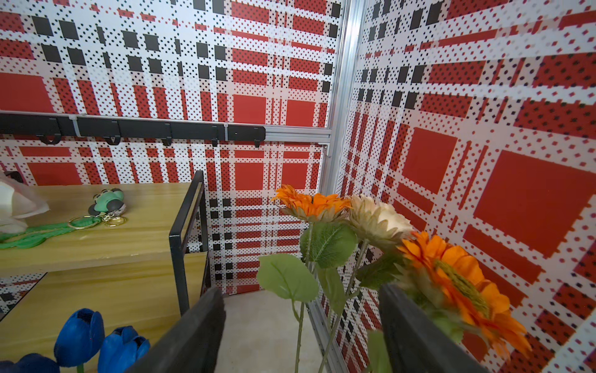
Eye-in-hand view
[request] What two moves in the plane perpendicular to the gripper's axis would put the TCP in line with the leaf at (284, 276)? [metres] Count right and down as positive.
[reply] (-0.02, 0.12)
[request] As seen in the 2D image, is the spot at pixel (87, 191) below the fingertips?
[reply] no
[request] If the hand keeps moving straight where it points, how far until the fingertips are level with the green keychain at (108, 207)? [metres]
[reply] 0.19
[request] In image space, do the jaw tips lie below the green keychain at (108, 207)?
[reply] yes
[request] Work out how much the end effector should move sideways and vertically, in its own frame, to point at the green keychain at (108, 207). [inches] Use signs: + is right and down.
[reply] (-11, 3)
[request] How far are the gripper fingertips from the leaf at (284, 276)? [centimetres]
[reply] 17
